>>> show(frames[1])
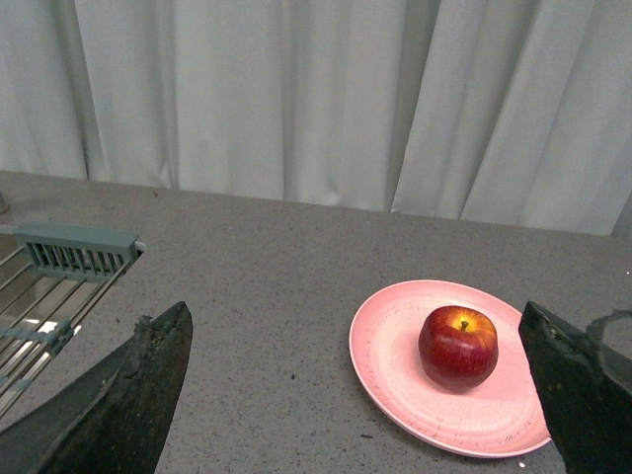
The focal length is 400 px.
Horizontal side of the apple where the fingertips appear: left
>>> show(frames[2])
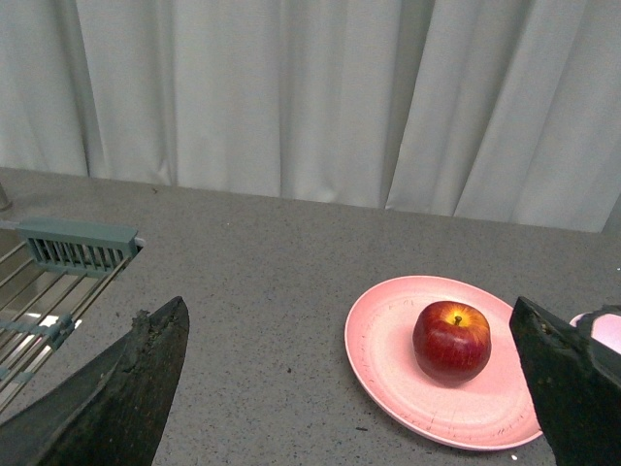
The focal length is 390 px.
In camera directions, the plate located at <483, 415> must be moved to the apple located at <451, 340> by 0.036 m left, 0.077 m up and 0.012 m back.
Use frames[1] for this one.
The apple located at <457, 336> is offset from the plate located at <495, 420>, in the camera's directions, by 0.039 m left, 0.083 m up and 0.006 m back.
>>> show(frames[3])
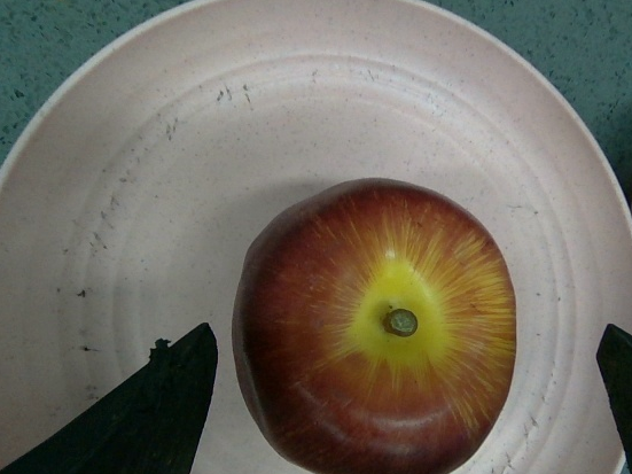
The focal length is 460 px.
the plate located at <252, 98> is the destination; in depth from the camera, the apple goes farther
